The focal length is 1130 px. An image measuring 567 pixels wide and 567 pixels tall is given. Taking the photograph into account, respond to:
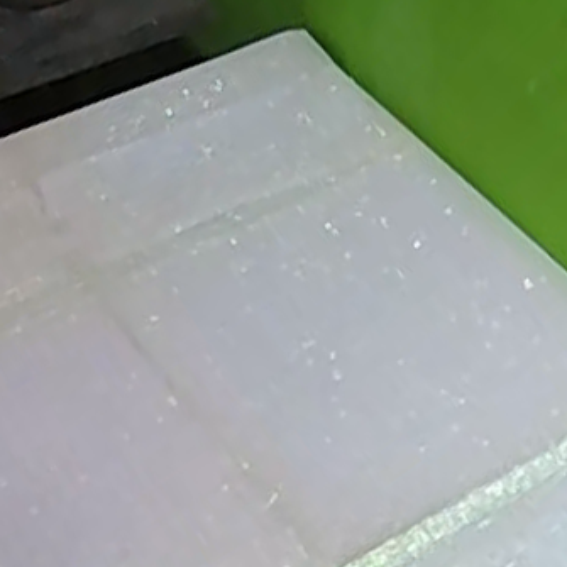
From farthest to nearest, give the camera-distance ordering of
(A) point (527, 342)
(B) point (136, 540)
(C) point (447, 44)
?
1. (C) point (447, 44)
2. (A) point (527, 342)
3. (B) point (136, 540)

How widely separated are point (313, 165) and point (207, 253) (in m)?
0.119

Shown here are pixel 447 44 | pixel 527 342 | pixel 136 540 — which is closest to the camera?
pixel 136 540

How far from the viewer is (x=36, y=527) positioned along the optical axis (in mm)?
650

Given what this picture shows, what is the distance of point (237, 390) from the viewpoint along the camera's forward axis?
0.724m

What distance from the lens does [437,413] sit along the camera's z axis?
0.727 metres

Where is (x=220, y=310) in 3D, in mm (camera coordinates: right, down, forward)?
(-43, 18, 766)

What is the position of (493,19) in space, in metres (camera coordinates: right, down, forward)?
(0.145, -0.184, 0.799)

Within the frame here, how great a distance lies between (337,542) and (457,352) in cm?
16.5

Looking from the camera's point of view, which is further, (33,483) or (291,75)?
(291,75)

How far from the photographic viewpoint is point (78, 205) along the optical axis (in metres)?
0.823

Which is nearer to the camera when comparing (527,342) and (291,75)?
(527,342)

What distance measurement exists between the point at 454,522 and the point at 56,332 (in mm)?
284

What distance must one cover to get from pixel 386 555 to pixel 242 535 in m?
0.082

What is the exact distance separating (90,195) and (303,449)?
263 mm

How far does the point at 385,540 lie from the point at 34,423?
8.78 inches

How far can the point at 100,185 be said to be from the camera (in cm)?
83.9

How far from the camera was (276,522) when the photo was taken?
0.665m

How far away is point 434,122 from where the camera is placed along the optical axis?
92.7 centimetres

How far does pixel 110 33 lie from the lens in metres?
1.002

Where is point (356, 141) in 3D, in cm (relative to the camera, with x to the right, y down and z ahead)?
(5.6, -11.0, 88.3)

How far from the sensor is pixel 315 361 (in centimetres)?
74.6
